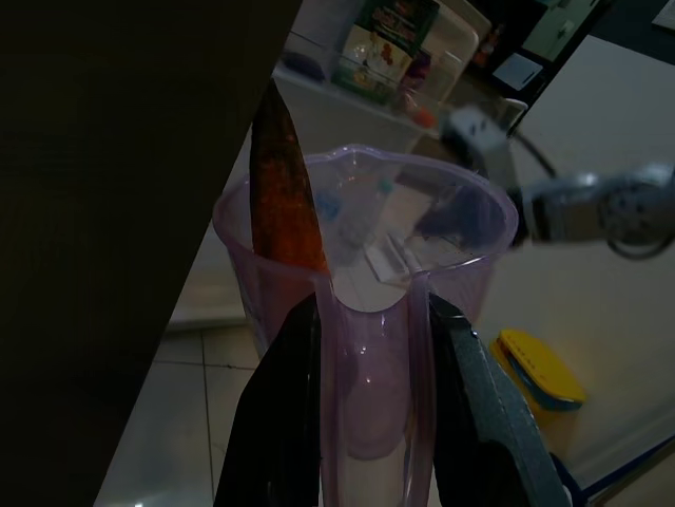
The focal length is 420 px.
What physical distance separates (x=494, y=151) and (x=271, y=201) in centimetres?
27.3

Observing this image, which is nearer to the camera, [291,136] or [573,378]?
[291,136]

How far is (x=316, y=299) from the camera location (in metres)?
0.10

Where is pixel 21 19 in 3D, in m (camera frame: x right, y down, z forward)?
(-0.096, -0.071, 0.127)

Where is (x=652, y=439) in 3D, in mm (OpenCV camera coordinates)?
(686, 404, 910)

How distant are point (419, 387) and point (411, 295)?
0.02m

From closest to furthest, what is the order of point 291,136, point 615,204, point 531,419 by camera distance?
point 531,419 → point 291,136 → point 615,204

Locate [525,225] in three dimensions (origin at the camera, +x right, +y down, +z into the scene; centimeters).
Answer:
(16.4, -2.5, 36.6)

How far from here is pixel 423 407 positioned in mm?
87

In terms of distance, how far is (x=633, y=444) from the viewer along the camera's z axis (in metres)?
0.94

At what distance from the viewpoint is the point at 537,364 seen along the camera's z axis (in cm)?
102.3

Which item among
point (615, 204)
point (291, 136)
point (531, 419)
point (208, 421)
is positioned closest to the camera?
point (531, 419)

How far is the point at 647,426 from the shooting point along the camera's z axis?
3.044ft

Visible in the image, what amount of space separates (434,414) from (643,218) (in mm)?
318

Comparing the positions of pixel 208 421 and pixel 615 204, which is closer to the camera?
pixel 615 204

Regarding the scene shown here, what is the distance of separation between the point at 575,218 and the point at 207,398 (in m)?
0.78

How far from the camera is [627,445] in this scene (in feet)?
3.12

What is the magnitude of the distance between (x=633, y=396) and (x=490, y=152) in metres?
0.91

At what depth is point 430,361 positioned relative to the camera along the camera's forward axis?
8.3 centimetres

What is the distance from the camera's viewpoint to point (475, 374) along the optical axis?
0.07 m

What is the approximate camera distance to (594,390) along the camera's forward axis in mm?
1019

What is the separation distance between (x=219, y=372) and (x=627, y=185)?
835mm

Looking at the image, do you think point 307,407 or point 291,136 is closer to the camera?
point 307,407
